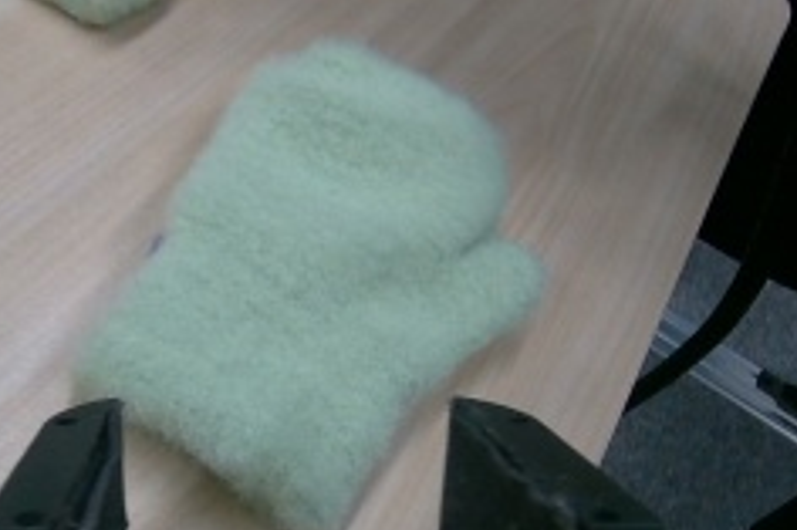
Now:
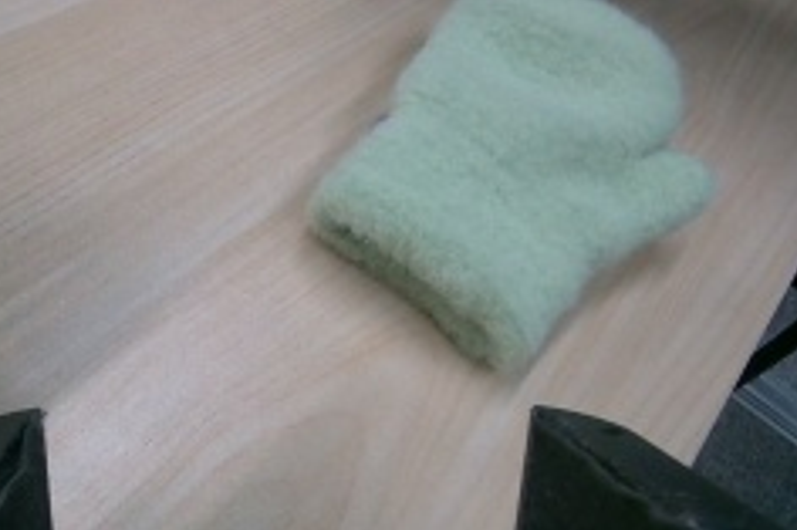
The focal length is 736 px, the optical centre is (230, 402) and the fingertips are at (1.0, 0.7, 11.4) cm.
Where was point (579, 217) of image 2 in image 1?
[386, 348]
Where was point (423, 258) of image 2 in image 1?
[194, 437]
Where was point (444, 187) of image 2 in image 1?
[219, 338]
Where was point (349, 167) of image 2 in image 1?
[105, 326]
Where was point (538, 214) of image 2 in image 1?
[336, 353]
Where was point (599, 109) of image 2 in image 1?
[407, 207]
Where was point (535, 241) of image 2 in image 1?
[333, 388]
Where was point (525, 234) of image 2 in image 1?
[321, 381]
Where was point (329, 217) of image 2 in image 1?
[82, 394]
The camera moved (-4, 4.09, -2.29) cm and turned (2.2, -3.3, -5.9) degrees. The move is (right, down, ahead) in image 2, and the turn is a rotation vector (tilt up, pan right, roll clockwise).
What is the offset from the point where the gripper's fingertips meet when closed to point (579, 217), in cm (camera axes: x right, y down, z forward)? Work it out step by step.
In image 1: (386, 348)
Lens distortion: small
Corrected for the turn = (386, 348) rotated by (-2.2, 3.3, 5.9) degrees = (434, 394)
Disparity in y = 394 - 217 = 177 px
Pixels from centre = 394 - 402 = -8 px
Depth = (focal length · move down - pixels from centre · move ahead) / disparity = (736 · 4.09 - (-8) · (-2.29)) / 177 = (3010.24 - 18.32) / 177 = 2991.92 / 177 = 16.9 cm
Right of the camera = (x - centre x) · depth / focal length = (579 - 230) · 16.9 / 736 = 8.0 cm
Down from the camera = (y - centre y) · depth / focal length = (217 - 402) · 16.9 / 736 = -4.2 cm
Offset = (right, down, depth) - fingertips = (8.0, -4.2, 16.9) - (1.0, 0.7, 11.4) = (7.0, -4.9, 5.5) cm
Between the fingers? no
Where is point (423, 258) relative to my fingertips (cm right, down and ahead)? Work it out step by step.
In image 1: (194, 437)
Lens distortion: small
Corrected for the turn = (194, 437) rotated by (-2.2, 3.3, 5.9) degrees = (231, 464)
Disparity in y = 464 - 258 = 206 px
Pixels from centre = 464 - 402 = 62 px
Depth = (focal length · move down - pixels from centre · move ahead) / disparity = (736 · 4.09 - 62 · (-2.29)) / 206 = (3010.24 - (-141.98)) / 206 = 3152.22 / 206 = 15.3 cm
Right of the camera = (x - centre x) · depth / focal length = (423 - 230) · 15.3 / 736 = 4.0 cm
Down from the camera = (y - centre y) · depth / focal length = (258 - 402) · 15.3 / 736 = -3.0 cm
Offset = (right, down, depth) - fingertips = (4.0, -3.0, 15.3) - (1.0, 0.7, 11.4) = (3.0, -3.7, 3.9) cm
Between the fingers? no
